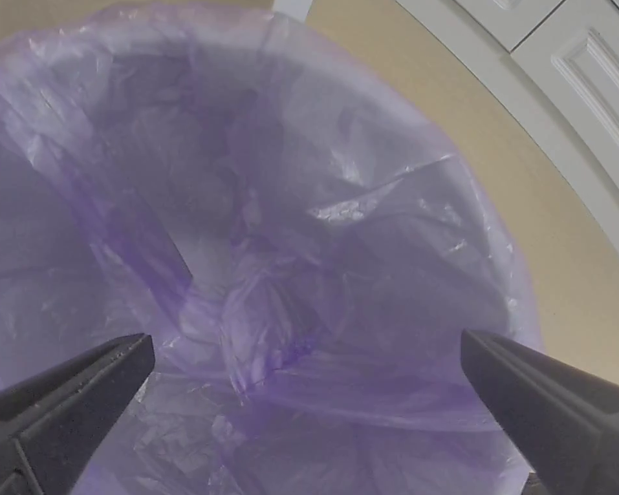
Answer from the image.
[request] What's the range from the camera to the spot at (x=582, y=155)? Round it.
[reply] ~19 inches
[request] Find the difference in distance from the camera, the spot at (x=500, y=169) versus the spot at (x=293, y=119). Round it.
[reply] ~14 inches
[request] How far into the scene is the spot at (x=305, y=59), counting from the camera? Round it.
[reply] ~4 inches
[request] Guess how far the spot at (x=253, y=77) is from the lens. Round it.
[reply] ~5 inches
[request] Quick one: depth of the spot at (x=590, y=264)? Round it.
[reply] ~20 inches
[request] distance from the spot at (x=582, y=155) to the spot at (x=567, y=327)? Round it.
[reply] ~12 inches
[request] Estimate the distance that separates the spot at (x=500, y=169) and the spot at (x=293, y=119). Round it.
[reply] ~19 inches
